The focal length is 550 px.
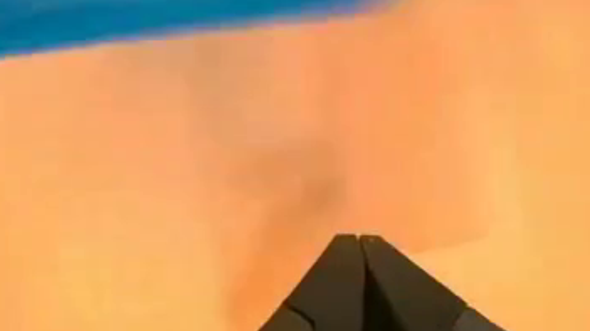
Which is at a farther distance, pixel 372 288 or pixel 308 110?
pixel 308 110

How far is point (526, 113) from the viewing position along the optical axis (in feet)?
0.621

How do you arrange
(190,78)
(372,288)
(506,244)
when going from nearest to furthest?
(372,288)
(506,244)
(190,78)

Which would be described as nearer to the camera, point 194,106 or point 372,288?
point 372,288

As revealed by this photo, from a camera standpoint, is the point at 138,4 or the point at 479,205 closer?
the point at 479,205

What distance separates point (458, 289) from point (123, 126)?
13.4 cm

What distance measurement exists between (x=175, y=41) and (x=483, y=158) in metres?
0.122

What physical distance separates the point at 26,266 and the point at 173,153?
6.8 cm

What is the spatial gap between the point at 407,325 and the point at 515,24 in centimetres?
16.0

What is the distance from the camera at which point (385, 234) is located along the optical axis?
18.6cm

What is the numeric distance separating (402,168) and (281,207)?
45mm

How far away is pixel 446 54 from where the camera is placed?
19.7 cm

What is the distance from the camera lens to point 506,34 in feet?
0.643

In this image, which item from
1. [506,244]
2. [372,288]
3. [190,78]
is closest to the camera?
[372,288]

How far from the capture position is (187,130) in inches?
7.97

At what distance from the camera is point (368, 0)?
0.205 metres

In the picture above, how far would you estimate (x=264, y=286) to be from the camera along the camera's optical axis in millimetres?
187

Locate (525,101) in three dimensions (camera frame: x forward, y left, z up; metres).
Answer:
(0.190, -0.081, 0.022)

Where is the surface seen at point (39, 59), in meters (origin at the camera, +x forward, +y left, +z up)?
(0.216, 0.101, 0.042)

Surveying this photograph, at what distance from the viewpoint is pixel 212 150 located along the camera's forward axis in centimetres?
20.0

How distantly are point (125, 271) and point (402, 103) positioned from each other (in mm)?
116

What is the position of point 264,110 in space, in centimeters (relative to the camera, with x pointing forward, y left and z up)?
(20.1, 1.1, 2.0)

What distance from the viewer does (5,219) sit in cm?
20.3
